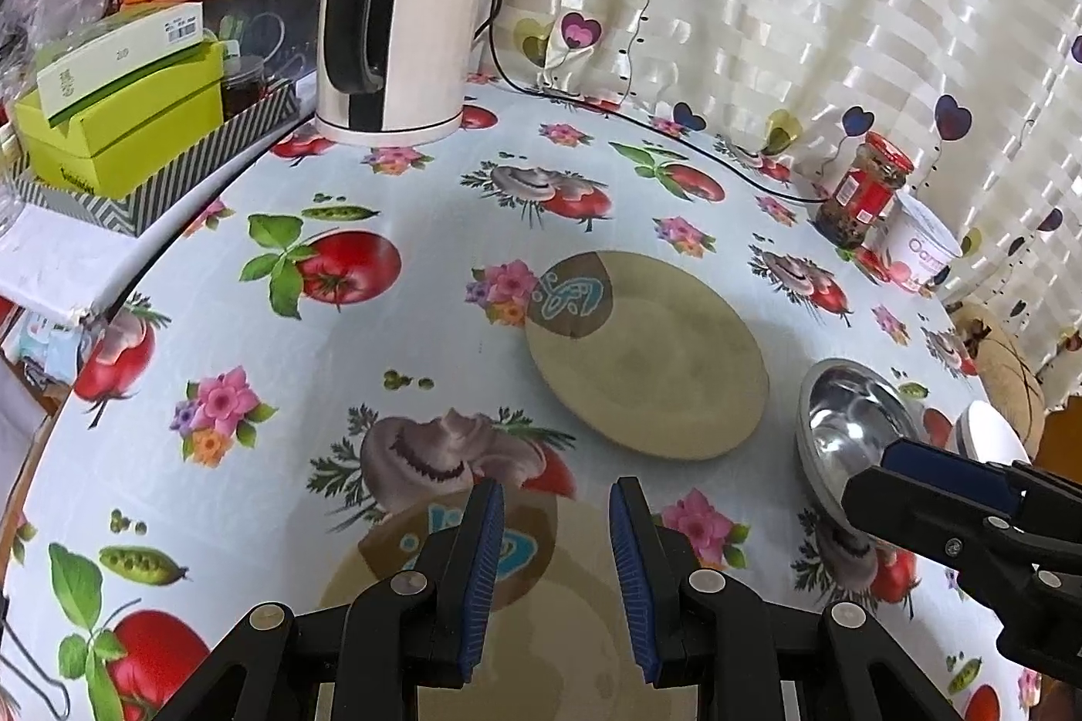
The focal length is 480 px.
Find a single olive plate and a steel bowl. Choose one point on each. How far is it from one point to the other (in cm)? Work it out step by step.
Single olive plate: at (649, 356), depth ≈ 27.1 cm
Steel bowl: at (842, 410), depth ≈ 26.4 cm
Gap in the image plane ≈ 13.5 cm
Depth gap = 27.1 - 26.4 = 0.7 cm
Straight-line distance = √(gap in the image plane² + depth gap²) = √(13.5² + 0.7²) = 13.5 cm
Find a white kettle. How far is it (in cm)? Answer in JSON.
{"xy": [402, 24], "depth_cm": 27.5}
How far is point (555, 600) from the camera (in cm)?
17.7
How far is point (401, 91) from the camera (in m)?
0.32
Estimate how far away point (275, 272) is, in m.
0.25
